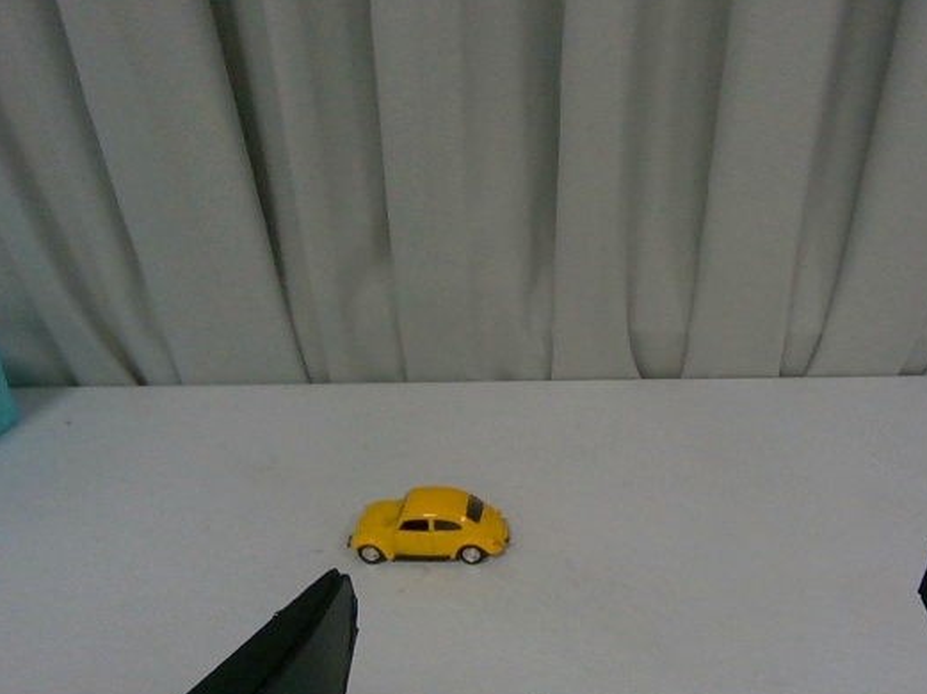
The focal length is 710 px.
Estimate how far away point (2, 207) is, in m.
0.541
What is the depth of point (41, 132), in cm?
52.0
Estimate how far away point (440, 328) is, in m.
0.607
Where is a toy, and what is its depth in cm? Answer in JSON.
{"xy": [431, 531], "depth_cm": 45.3}
